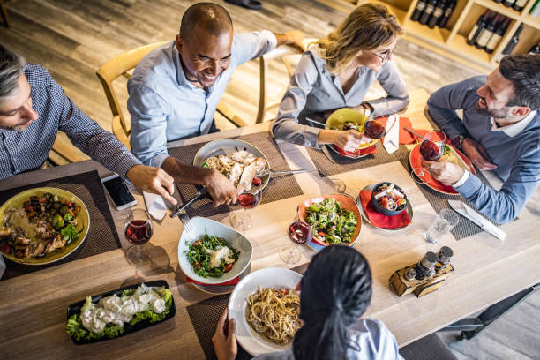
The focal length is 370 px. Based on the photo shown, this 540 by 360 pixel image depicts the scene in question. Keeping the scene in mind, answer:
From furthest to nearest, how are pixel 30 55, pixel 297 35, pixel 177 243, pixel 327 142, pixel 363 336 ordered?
pixel 30 55 → pixel 297 35 → pixel 327 142 → pixel 177 243 → pixel 363 336

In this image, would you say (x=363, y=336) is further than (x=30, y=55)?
No

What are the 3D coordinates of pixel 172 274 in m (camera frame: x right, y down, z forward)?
(-0.37, 0.36, 1.41)

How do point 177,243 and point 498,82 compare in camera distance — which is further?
point 498,82

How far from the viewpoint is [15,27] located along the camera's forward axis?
11.6 feet

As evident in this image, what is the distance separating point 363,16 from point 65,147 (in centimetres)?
172

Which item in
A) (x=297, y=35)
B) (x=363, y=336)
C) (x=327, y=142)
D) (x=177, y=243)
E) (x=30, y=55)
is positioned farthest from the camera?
(x=30, y=55)

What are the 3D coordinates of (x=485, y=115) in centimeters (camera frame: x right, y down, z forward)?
(113, -34, 196)

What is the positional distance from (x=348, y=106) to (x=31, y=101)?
1.56 metres

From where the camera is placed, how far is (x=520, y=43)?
4020 millimetres

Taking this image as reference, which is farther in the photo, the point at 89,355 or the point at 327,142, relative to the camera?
the point at 327,142

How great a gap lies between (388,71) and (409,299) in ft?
4.24

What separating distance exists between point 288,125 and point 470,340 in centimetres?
189

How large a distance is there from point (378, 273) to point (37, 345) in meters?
1.24

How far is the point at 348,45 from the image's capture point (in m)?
1.92

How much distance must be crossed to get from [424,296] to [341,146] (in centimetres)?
73

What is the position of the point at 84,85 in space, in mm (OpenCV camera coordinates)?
(-1637, -836, 3299)

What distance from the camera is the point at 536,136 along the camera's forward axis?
6.22 feet

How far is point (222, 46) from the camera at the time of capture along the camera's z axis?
155cm

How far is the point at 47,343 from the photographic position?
1.22 m

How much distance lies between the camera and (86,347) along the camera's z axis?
1.23 meters

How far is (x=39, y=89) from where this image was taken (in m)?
1.55

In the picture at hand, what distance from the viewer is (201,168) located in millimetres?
1566
